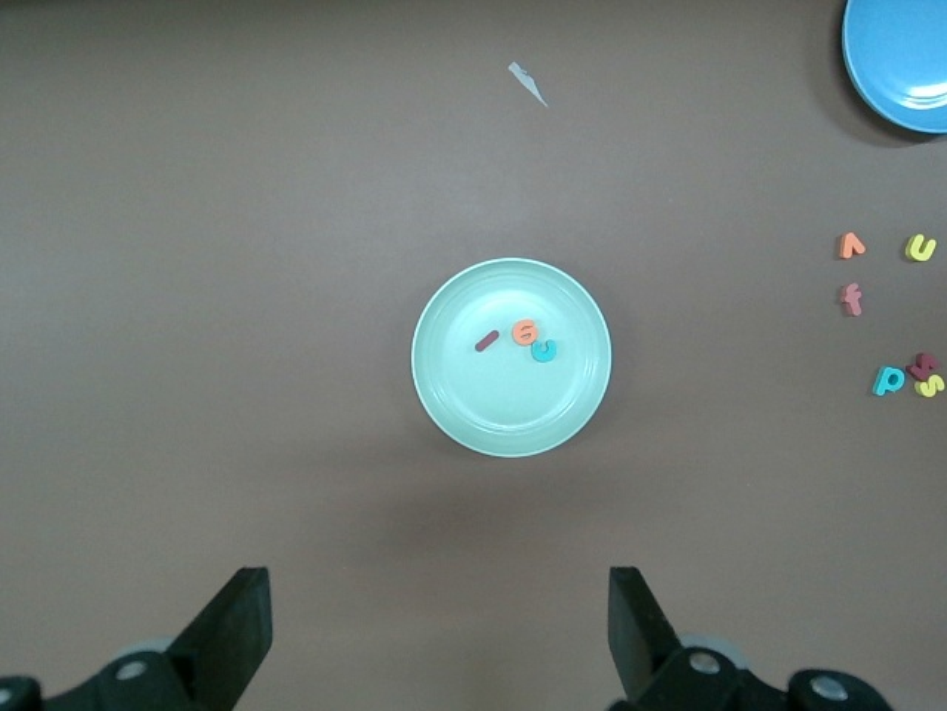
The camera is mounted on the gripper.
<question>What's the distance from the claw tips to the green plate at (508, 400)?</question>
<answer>426 mm.</answer>
